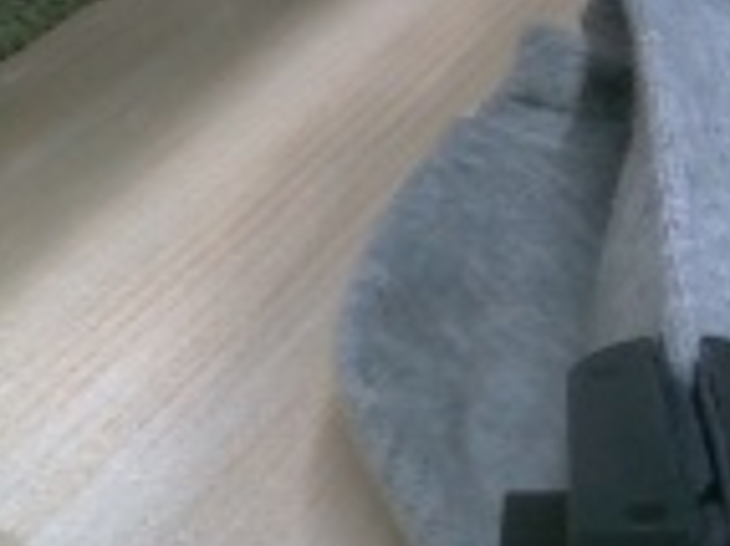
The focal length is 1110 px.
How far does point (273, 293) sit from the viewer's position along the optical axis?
161mm

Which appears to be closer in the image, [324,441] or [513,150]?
[324,441]

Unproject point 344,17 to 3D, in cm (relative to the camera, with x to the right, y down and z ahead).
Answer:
(-0.3, -4.4, 20.1)

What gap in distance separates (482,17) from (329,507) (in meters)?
0.11

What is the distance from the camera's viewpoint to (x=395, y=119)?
0.19m

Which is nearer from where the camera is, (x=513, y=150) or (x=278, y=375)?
(x=278, y=375)

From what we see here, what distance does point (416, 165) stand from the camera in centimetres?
18.0

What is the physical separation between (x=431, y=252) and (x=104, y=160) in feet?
0.16

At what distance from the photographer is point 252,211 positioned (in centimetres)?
16.9

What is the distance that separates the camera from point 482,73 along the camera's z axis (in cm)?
20.2

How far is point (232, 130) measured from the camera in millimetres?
178

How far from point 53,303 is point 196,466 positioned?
0.095 feet

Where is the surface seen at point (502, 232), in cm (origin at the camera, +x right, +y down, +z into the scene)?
(2.1, -0.6, 16.6)

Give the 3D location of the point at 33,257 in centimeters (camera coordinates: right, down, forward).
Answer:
(-4.2, -0.2, 15.6)

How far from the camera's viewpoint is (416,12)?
20.7 cm

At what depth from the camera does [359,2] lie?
20.5 centimetres

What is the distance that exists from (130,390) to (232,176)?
40 millimetres

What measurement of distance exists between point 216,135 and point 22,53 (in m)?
0.03

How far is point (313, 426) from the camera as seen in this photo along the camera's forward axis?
0.484 feet
